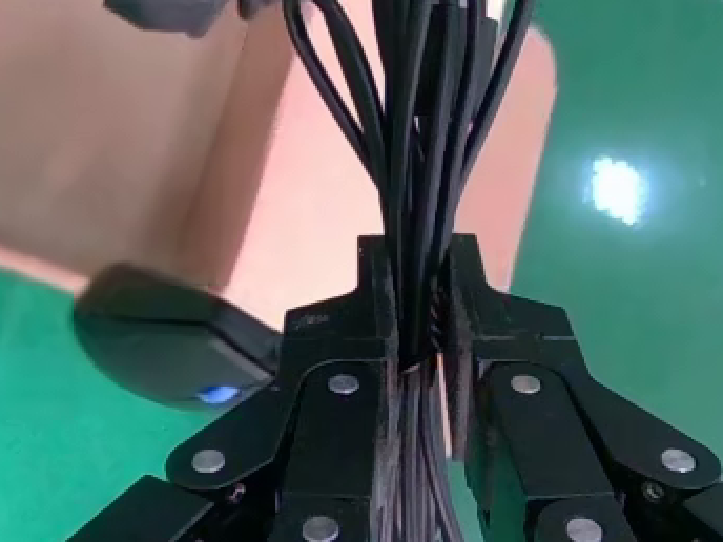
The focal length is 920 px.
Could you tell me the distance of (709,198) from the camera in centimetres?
73.5

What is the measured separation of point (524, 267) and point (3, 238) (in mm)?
339

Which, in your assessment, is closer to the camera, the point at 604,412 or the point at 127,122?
the point at 604,412

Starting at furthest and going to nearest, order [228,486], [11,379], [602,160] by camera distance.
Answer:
1. [602,160]
2. [11,379]
3. [228,486]

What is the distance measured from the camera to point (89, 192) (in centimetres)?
46.4

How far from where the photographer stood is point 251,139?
47.9 centimetres

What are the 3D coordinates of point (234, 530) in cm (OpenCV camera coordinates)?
(-1.4, 2.8, 10.0)

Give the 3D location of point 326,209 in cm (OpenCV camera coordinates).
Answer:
(-1.9, -3.3, 49.4)

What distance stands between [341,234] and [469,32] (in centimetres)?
36.0

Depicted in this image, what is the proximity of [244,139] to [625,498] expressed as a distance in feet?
1.33

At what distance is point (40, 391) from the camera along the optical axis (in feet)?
1.48

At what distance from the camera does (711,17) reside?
0.74m

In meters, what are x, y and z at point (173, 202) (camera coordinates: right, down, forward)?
(-0.100, -0.036, 0.488)

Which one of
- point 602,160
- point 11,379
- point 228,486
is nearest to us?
point 228,486

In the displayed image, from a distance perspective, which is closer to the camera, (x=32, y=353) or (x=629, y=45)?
(x=32, y=353)

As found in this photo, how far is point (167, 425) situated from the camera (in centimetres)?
48.3

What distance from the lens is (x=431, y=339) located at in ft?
0.49

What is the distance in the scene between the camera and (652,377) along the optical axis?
694mm

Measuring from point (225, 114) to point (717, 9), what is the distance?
45.8 cm

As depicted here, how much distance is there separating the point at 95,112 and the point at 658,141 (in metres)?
0.43

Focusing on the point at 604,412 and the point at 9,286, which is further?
the point at 9,286

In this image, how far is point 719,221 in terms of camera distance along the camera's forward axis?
741 millimetres

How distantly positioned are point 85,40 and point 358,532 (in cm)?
42.4
